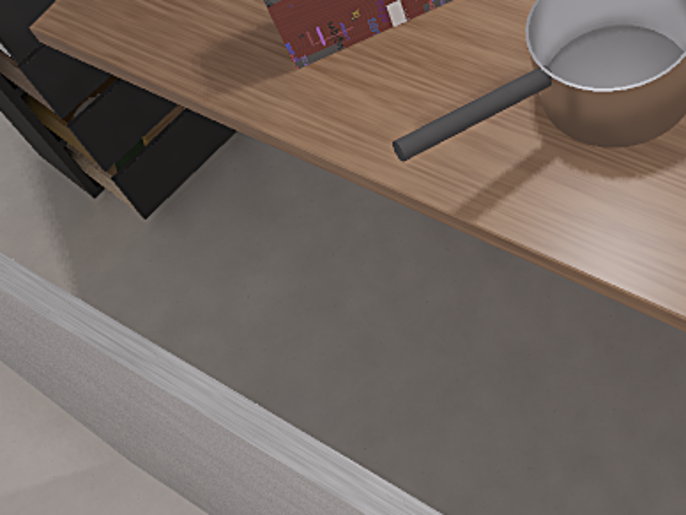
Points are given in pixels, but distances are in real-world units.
[request] The spot at pixel (515, 23) and the spot at pixel (609, 55): distance?
[reply] 12.1 cm
[request] Estimate depth: the pot at (596, 48).
[reply] 111.8 cm
[request] If I'm looking through this camera, how far away is the spot at pixel (646, 4)?
[reply] 108.2 cm
[request] Where along the depth axis is the spot at pixel (515, 23), counting from the camera?
[reply] 117.3 cm
